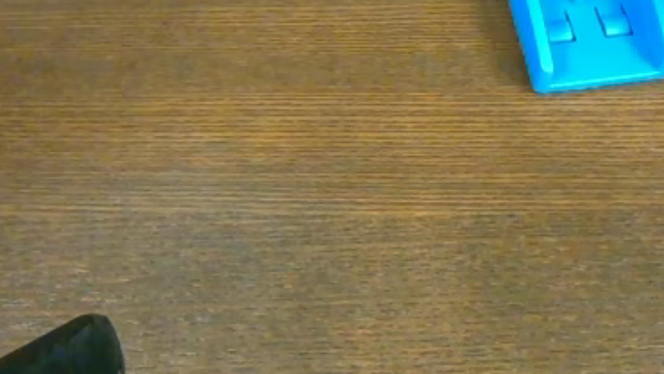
- Which has the larger distance to the camera, pixel x=460, y=22 or pixel x=360, y=274?
- Pixel x=460, y=22
- What's the camera's distance to pixel x=113, y=140? No need to be exact.
- 23 cm
- At what distance from the camera does pixel x=364, y=179 appear? No need to be exact.
- 21 cm
- Quick one: depth of pixel x=358, y=199? No need to be exact.
- 21 cm
